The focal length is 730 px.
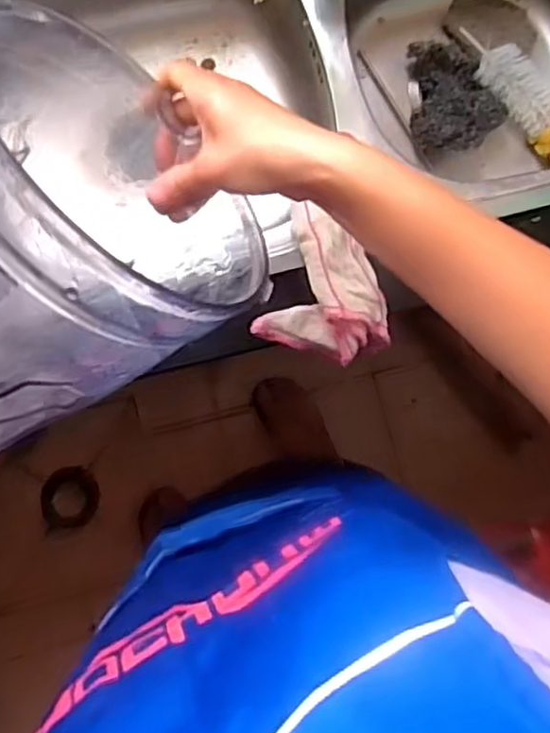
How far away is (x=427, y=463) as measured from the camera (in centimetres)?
131.5

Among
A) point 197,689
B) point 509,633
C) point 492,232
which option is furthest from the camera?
point 492,232

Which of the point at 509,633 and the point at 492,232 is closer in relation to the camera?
the point at 509,633

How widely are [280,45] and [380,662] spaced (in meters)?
0.611

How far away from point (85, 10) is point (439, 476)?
93.8 cm

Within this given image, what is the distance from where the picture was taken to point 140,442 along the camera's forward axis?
1.387 m

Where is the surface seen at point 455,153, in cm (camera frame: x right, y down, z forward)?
(18.7, -22.3, 72.9)

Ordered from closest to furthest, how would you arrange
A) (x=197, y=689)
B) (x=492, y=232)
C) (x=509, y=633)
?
(x=509, y=633) < (x=197, y=689) < (x=492, y=232)

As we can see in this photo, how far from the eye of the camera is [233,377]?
1.344 meters

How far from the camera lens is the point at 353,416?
4.477ft

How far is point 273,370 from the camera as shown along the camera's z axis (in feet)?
4.438

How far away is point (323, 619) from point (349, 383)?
103.3 centimetres

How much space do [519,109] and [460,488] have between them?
72.1 centimetres

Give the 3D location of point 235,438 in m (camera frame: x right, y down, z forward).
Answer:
(-0.072, 0.113, 1.362)

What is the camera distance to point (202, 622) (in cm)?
40.8

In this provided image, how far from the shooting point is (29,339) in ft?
1.018

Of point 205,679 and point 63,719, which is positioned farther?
point 63,719

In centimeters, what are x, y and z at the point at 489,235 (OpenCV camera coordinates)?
(11.0, -6.9, 37.2)

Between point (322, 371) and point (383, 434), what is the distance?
0.497ft

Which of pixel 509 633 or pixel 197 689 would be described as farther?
pixel 197 689

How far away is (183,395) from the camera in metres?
1.366

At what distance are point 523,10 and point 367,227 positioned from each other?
0.530 metres

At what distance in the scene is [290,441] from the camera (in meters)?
1.374
